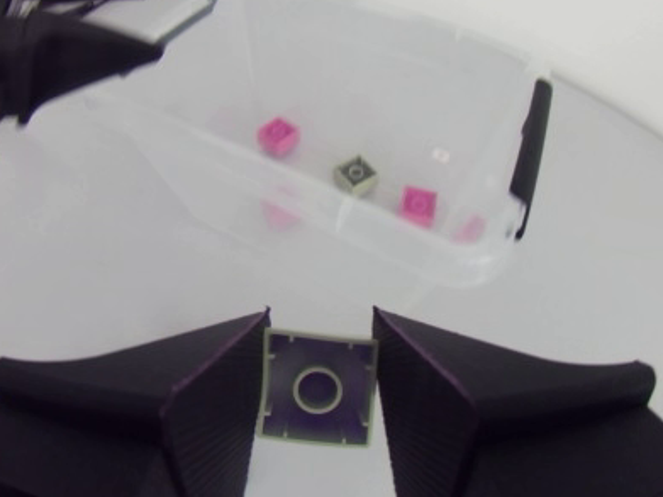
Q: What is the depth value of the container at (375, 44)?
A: 0.273 m
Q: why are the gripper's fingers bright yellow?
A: They aren't, they're dark, nearly black.
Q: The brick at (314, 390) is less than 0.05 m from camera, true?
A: no
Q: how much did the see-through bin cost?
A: Can't tell from a photo.
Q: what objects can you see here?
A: A clear plastic bin with a few small pink and grey bricks in it, a brick held between dark gripper jaws, and a pale surface underneath.
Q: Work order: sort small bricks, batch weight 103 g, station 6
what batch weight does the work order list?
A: The work order lists a batch weight of 103 g.
